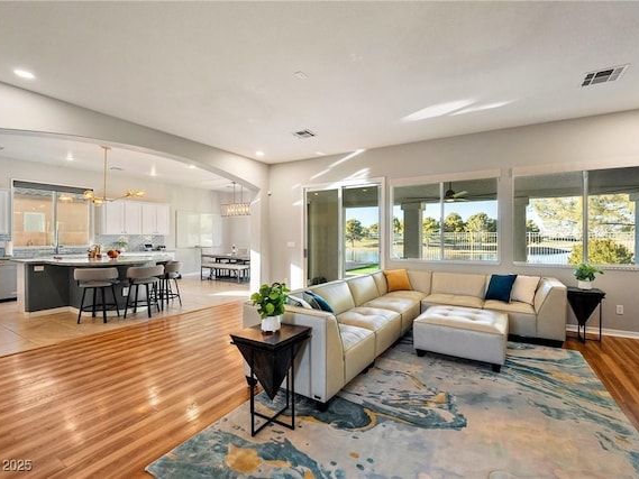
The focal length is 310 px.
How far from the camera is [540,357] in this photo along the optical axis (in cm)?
345

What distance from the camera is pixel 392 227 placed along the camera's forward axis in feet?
18.9

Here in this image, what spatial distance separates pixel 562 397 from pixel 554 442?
757 mm

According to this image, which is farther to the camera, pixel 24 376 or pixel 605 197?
pixel 605 197

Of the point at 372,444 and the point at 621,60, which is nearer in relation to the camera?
the point at 372,444

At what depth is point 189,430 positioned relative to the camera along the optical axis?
2.26 metres

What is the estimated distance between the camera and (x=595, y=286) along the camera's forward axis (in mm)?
4241

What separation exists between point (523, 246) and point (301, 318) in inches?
155

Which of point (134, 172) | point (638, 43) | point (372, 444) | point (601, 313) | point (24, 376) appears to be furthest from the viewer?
point (134, 172)

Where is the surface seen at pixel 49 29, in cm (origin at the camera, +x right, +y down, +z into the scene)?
(-213, -166, 254)

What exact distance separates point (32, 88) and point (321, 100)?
125 inches

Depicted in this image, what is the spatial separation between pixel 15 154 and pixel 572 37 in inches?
364

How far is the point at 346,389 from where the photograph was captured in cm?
277

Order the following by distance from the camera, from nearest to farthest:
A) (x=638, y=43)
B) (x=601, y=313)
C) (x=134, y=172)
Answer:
(x=638, y=43)
(x=601, y=313)
(x=134, y=172)

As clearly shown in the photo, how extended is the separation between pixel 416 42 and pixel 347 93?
1.09 m

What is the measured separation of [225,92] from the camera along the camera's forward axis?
360cm

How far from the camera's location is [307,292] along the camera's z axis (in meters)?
3.27

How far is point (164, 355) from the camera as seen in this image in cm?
369

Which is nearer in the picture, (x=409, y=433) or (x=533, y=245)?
(x=409, y=433)

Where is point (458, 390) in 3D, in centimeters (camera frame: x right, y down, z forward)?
(123, 134, 272)

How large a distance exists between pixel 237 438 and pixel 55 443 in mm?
1198

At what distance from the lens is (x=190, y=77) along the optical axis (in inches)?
129

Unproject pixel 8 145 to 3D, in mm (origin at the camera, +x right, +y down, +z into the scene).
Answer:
(-5757, -1750, 5962)
